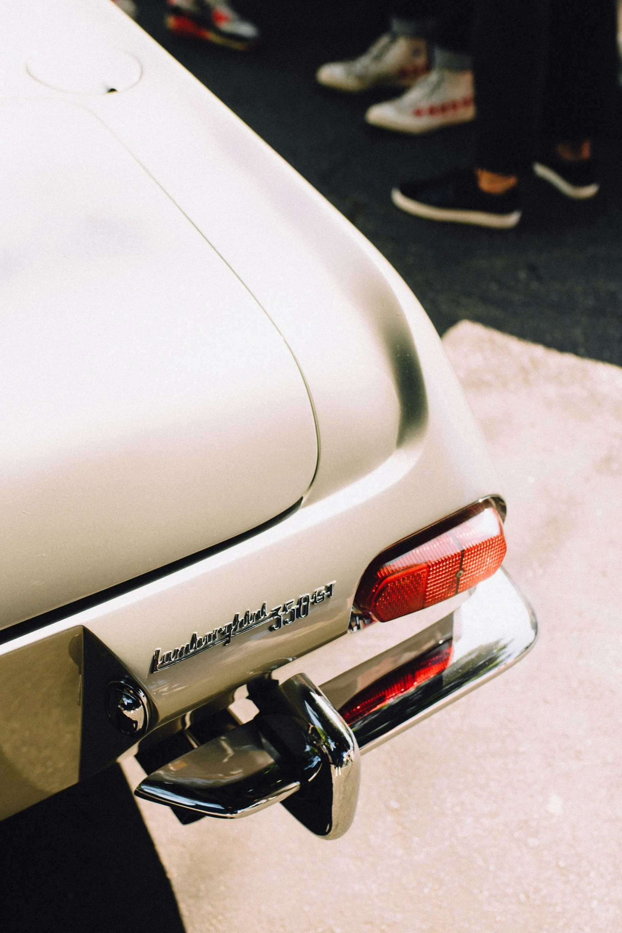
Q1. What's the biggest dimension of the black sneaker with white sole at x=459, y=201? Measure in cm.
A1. around 26.8 centimetres

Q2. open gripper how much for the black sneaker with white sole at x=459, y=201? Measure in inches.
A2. That'd be about 4.3 inches.

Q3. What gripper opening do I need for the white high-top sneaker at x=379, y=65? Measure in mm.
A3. 114 millimetres

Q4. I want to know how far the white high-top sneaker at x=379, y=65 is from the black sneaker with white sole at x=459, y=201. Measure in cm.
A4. Approximately 72.2 centimetres.

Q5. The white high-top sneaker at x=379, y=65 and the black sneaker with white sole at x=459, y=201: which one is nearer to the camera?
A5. The black sneaker with white sole, by the look of it.

